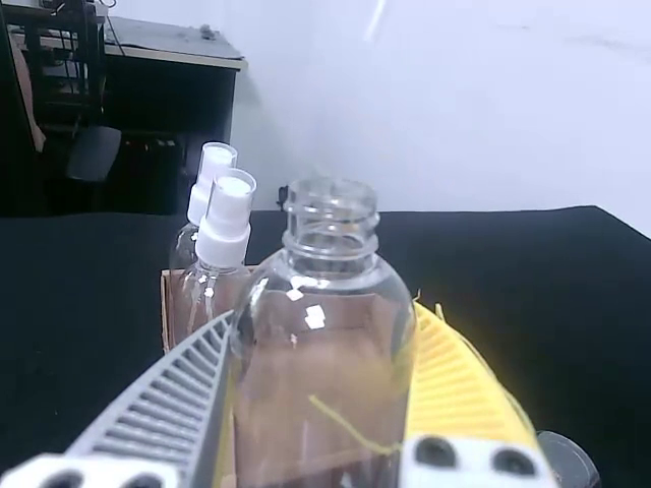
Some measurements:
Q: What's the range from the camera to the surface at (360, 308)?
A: 0.099 m
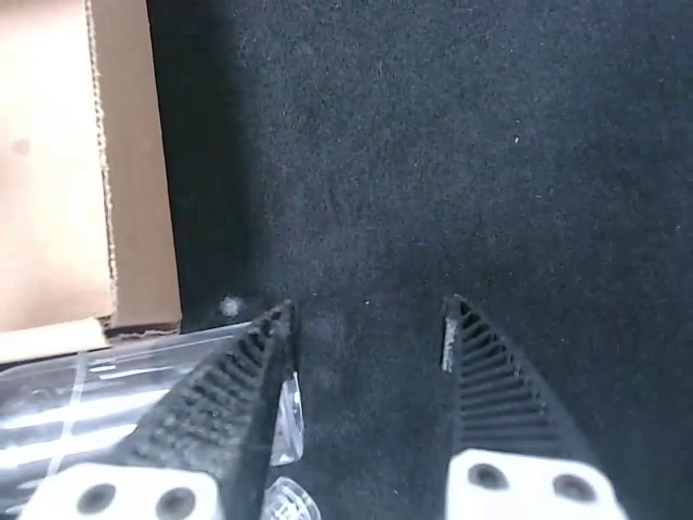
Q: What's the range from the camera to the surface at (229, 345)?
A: 0.112 m
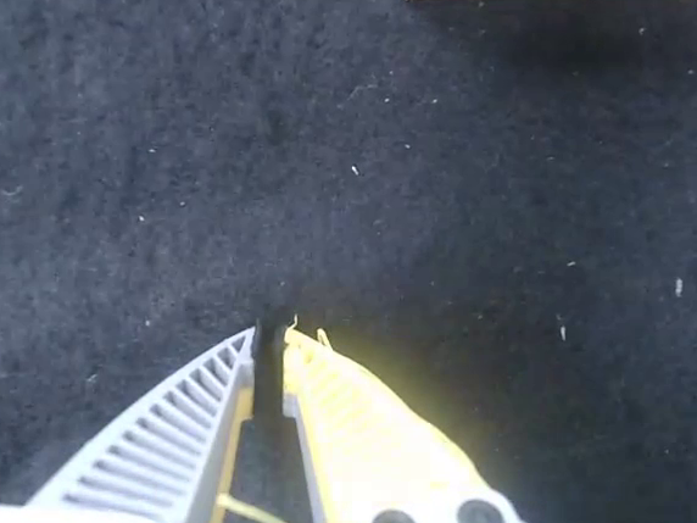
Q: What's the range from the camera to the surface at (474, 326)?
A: 0.141 m
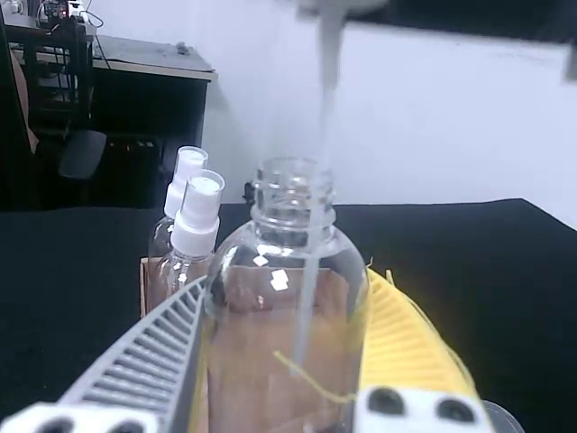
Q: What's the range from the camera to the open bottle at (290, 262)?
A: 0.098 m
